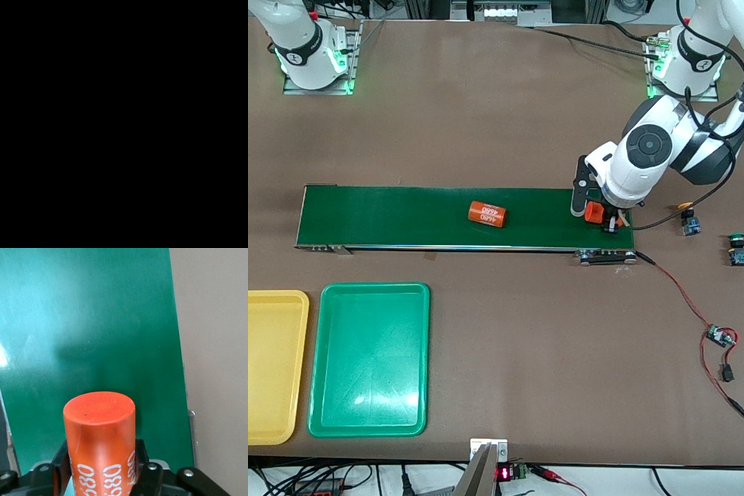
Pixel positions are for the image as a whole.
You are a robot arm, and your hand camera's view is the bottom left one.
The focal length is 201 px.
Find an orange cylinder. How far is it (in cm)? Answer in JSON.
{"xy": [99, 429], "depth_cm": 10.9}
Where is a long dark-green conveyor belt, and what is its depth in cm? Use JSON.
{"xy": [79, 325], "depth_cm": 15.7}
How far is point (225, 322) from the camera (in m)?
0.241
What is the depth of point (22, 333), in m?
0.155
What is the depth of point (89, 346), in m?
0.160
